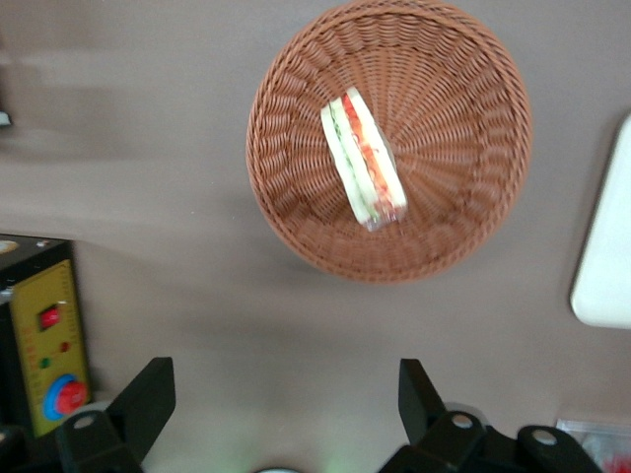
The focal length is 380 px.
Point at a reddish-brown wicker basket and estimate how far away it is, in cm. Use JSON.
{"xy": [439, 83], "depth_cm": 41.1}
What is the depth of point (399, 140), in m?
0.426
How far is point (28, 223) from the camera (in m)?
0.513
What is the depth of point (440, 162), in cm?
43.5
